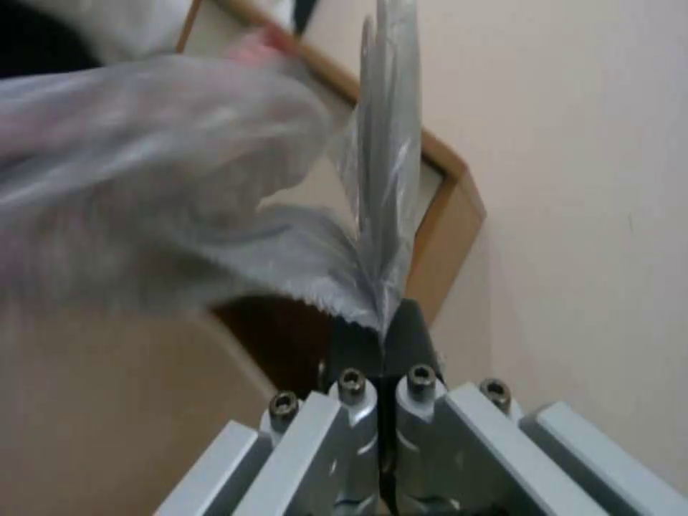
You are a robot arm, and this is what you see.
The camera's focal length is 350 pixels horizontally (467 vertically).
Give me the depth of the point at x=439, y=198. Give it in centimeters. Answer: 32.5 cm.
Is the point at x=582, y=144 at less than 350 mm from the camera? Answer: No.
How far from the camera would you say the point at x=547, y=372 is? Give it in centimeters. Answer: 57.8 cm.
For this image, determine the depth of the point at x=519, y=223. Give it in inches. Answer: 23.5 in.
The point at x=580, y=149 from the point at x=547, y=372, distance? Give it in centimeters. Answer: 27.9 cm.
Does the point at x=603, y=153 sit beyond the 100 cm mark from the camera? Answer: No.
